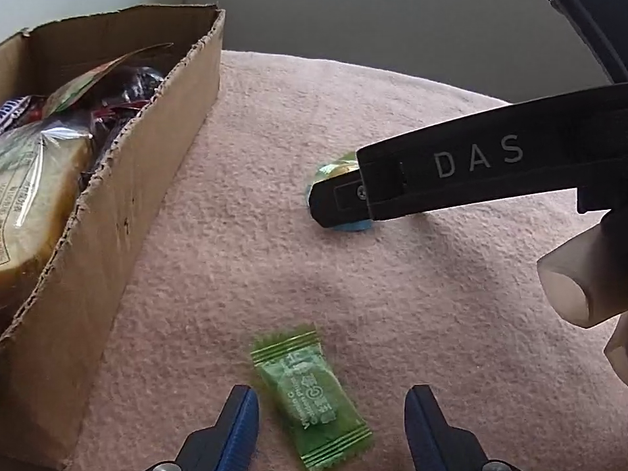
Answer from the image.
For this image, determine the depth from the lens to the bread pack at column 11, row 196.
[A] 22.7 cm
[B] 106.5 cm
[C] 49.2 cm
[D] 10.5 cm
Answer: D
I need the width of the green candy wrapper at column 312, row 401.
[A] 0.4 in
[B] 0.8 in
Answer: B
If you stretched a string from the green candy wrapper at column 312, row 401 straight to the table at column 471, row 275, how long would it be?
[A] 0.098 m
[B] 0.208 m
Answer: A
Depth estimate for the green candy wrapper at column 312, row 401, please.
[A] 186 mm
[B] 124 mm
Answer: B
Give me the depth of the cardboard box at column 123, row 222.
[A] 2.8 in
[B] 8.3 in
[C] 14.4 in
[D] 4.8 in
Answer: D
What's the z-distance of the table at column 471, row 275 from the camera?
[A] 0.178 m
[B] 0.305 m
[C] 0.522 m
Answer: A
